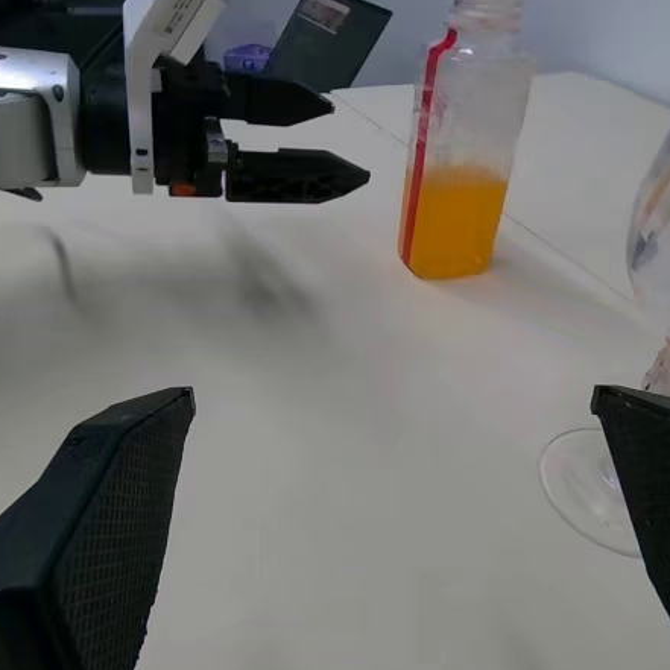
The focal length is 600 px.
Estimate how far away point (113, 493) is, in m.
0.071
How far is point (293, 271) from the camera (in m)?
0.376
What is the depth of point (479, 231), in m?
0.360
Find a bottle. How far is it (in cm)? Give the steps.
Location: (474, 82)
Opposite edges: (416, 120), (517, 140)
Size in pixels = sqrt((517 - 416)**2 + (140 - 120)**2) = 103 px
True size ~ 5.7 cm
Depth = focal length * true size / size in pixels = 600 * 5.7 / 103 = 33.2 cm
